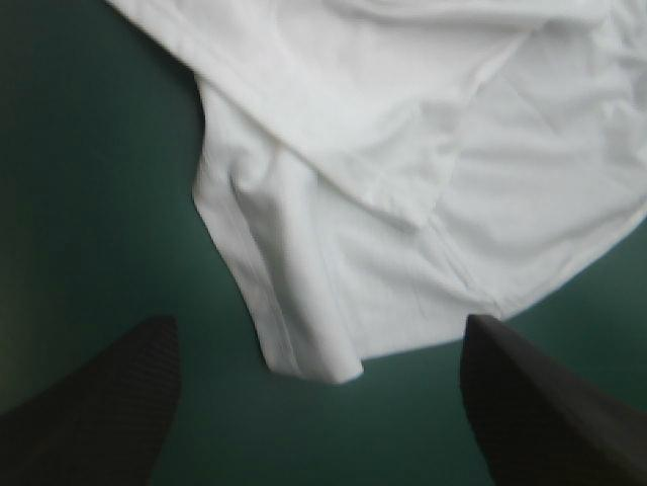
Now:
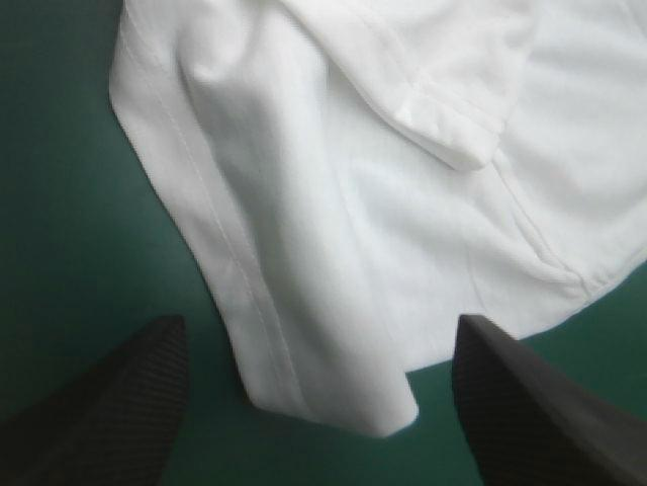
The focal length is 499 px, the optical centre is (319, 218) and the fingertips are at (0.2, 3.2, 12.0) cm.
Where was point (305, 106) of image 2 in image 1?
[301, 201]
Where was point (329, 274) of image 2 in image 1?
[312, 294]
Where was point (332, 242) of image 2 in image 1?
[316, 276]
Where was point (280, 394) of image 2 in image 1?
[284, 362]
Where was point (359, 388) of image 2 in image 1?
[329, 356]
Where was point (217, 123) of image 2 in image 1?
[251, 212]
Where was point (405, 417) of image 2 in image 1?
[352, 372]
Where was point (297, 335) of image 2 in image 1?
[294, 329]
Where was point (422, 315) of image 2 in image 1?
[381, 322]
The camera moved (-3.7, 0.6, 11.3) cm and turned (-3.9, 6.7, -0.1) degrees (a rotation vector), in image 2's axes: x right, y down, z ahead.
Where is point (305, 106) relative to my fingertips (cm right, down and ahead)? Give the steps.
Same point in image 1: (301, 201)
Lens distortion: small
With the camera's turn undone = (301, 201) rotated by (3.9, -6.7, 0.1) degrees = (242, 166)
Shift in x = 242 - 305 = -63 px
Pixels from centre = 242 - 319 = -77 px
Depth = (focal length · move right - pixels from centre · move ahead) / shift = (499 · (-3.7) - (-77) · 11.3) / (-63) = (-1846.3 - (-870.1)) / (-63) = -976.2 / (-63) = 15.5 cm
Right of the camera = (x - centre x) · depth / focal length = (305 - 319) · 15.5 / 499 = -0.4 cm
Down from the camera = (y - centre y) · depth / focal length = (106 - 218) · 15.5 / 499 = -3.5 cm
Offset = (right, down, depth) - fingertips = (-0.4, -3.5, 15.5) - (0.2, 3.2, 12.0) = (-0.6, -6.7, 3.5) cm
Between the fingers? no
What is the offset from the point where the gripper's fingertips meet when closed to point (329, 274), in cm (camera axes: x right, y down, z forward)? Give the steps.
Same point in image 1: (312, 294)
Lens distortion: small
With the camera's turn undone = (312, 294) rotated by (3.9, -6.7, 0.1) degrees = (253, 260)
Shift in x = 253 - 329 = -76 px
Pixels from centre = 253 - 319 = -66 px
Depth = (focal length · move right - pixels from centre · move ahead) / shift = (499 · (-3.7) - (-66) · 11.3) / (-76) = (-1846.3 - (-745.8)) / (-76) = -1100.5 / (-76) = 14.5 cm
Right of the camera = (x - centre x) · depth / focal length = (329 - 319) · 14.5 / 499 = 0.3 cm
Down from the camera = (y - centre y) · depth / focal length = (274 - 218) · 14.5 / 499 = 1.6 cm
Offset = (right, down, depth) - fingertips = (0.3, 1.6, 14.5) - (0.2, 3.2, 12.0) = (0.1, -1.6, 2.5) cm
Between the fingers? no
